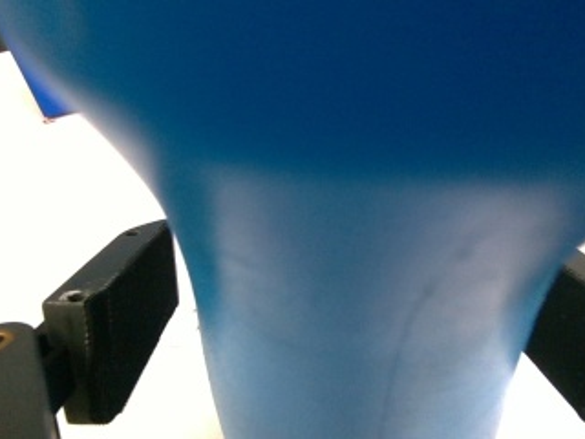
**Question:** Given the spot at (540, 405) and the spot at (86, 141), return the one closer to the camera.
**Answer:** spot at (540, 405)

**Question:** Camera-to-spot at (121, 225) range in inches? Digits only.
**Answer:** 8.7

**Question:** What's the range from the camera to the spot at (63, 224) in inches? Digits only.
**Answer:** 8.9

**Question:** Tell me the distance from the camera to the spot at (536, 381). Answer in inches. Digits only.
**Answer:** 5.6

**Question:** What's the as-the-crow-flies distance from the spot at (121, 225) to the spot at (86, 141) in inches? Digits only.
**Answer:** 4.4

**Question:** the depth at the spot at (30, 249) in inches? Digits only.
**Answer:** 8.4

**Question:** What's the depth of the spot at (37, 205) in this frame in inches? Digits only.
**Answer:** 9.5

**Question:** If I drew a straight line from the spot at (30, 249) to the spot at (37, 205), how long would it be in inches? Digits only.
**Answer:** 1.6

